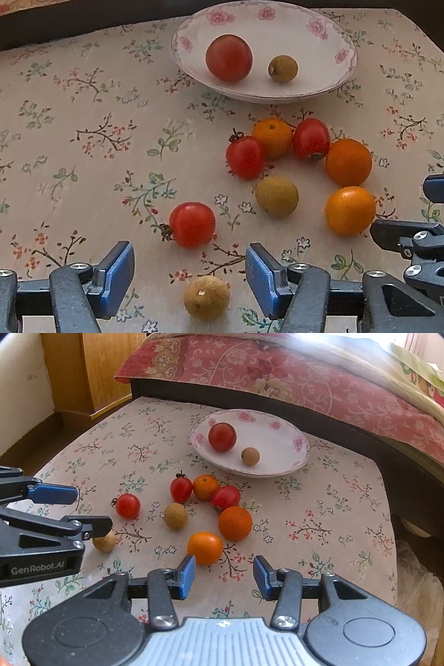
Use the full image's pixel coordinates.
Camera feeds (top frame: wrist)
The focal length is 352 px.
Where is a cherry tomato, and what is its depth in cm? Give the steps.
Position in the image: (192, 223)
Opposite edges: (168, 225), (215, 225)
Apparent size = 215 - 168 = 47 px
Actual size ≈ 2.9 cm
Distance = focal length × actual size / apparent size = 352 × 2.9 / 47 = 21.7 cm
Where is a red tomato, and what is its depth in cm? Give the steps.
Position in the image: (229, 58)
Opposite edges: (212, 41), (246, 76)
Apparent size = √((246 - 212)² + (76 - 41)²) = 49 px
Actual size ≈ 4.3 cm
Distance = focal length × actual size / apparent size = 352 × 4.3 / 49 = 30.9 cm
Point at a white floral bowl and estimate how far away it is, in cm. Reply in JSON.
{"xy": [329, 21], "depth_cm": 33.1}
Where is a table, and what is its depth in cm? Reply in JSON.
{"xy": [52, 143], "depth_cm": 29.0}
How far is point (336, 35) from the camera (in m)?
0.32
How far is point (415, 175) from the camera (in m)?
0.24
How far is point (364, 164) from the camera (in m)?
0.23
